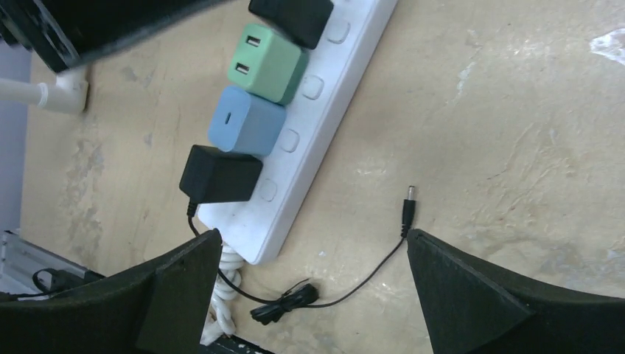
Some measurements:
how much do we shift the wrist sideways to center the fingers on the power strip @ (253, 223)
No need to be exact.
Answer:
5 centimeters to the left, roughly.
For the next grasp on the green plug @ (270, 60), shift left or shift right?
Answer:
Left, no doubt.
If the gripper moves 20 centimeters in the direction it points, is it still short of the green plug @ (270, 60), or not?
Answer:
no
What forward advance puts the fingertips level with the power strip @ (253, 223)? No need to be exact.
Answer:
Roughly 7 centimeters ahead of the tips.
